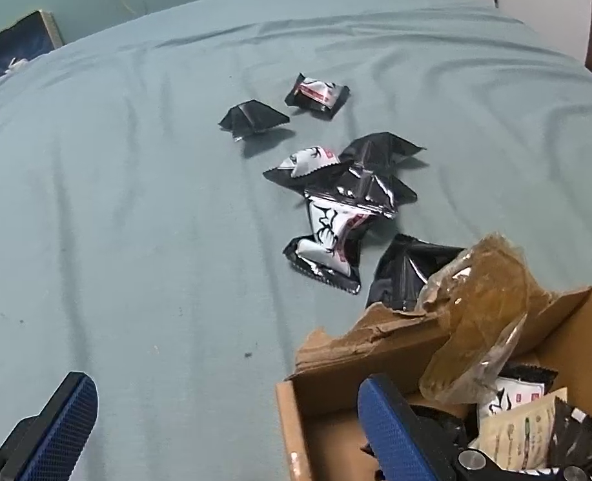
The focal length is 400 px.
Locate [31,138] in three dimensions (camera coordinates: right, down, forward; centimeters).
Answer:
(-36.6, -15.4, 46.2)

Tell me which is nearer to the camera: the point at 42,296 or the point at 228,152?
the point at 42,296

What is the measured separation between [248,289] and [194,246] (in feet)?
0.20

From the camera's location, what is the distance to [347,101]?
415mm

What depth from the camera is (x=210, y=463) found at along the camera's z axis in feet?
0.64

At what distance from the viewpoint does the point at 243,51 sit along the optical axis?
0.53 meters

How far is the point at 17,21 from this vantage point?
3.956 feet

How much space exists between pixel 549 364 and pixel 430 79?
0.35 metres

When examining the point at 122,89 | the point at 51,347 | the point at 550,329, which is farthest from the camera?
the point at 122,89

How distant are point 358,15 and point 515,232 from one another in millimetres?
481

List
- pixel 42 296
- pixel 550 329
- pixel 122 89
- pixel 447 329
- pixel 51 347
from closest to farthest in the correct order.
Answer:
pixel 447 329
pixel 550 329
pixel 51 347
pixel 42 296
pixel 122 89

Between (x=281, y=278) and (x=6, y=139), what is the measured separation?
1.677 ft

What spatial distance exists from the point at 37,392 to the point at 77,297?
83 millimetres

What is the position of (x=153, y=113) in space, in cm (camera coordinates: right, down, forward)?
(-16.7, -15.7, 44.3)

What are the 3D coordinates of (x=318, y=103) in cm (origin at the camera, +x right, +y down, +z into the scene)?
(2.6, -13.9, 39.1)

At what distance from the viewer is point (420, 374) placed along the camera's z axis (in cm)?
17.6

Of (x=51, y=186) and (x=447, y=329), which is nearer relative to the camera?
(x=447, y=329)

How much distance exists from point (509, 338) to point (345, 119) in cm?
28.6

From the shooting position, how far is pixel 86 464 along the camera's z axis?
0.19 m

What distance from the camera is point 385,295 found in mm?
251

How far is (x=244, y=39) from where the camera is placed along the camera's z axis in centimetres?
56.2

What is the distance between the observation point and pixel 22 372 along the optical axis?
0.23 metres
